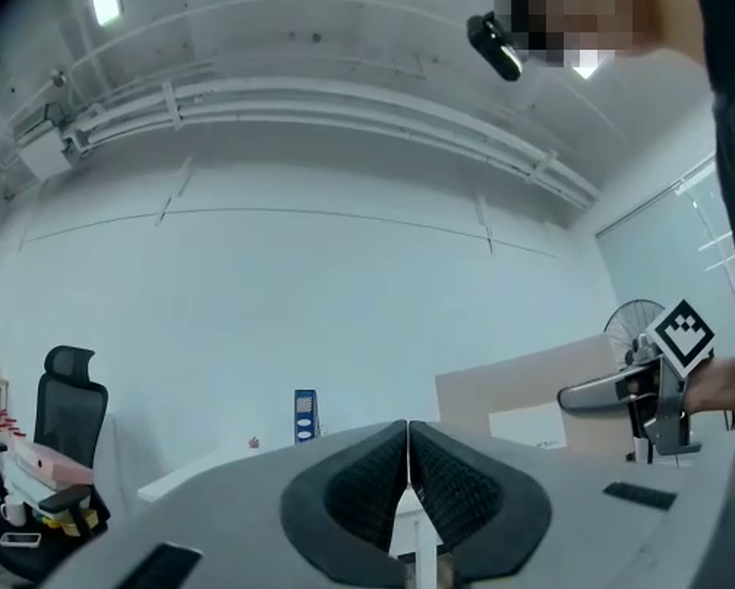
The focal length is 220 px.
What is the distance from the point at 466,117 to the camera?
1250mm

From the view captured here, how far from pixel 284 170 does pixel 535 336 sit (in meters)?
2.28

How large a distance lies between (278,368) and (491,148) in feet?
6.94

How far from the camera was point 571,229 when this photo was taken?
6.147ft

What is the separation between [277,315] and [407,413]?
2.881ft

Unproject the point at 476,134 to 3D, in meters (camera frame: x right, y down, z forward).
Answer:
(0.777, -1.247, 1.375)

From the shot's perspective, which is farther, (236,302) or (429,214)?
(429,214)

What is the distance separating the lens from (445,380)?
31.1 centimetres

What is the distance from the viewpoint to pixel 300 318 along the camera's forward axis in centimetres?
117.9

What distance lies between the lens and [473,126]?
4.211ft

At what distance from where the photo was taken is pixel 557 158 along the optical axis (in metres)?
1.75

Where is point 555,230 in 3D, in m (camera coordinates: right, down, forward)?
(2.025, -0.763, 1.889)

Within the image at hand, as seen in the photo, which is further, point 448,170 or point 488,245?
point 448,170

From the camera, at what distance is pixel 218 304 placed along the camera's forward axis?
3.733 ft

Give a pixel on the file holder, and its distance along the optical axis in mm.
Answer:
(305, 415), 827 mm

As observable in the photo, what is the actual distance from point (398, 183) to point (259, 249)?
113.4cm

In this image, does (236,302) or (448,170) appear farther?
(448,170)

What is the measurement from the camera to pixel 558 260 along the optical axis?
172.4 centimetres
